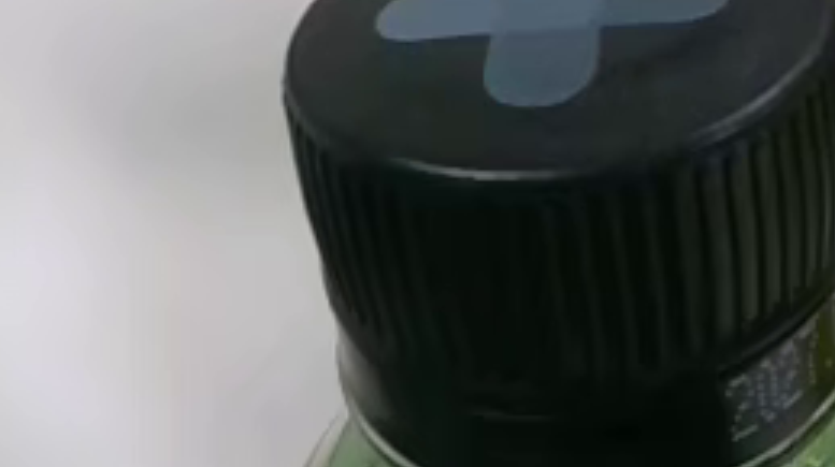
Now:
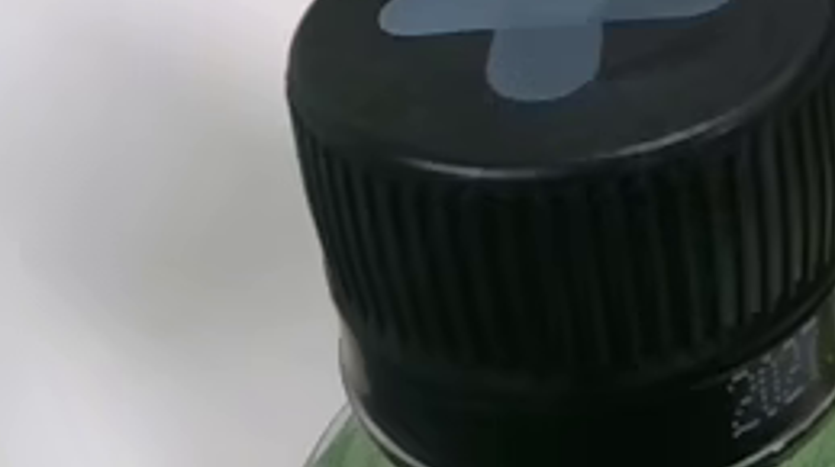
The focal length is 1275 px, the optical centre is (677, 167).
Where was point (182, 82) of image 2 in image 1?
out of view
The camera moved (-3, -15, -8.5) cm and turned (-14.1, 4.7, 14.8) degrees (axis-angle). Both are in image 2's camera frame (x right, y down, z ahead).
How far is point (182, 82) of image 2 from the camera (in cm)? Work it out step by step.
In image 1: out of view, so can't triangulate
Estimated depth ≈ 68.4 cm
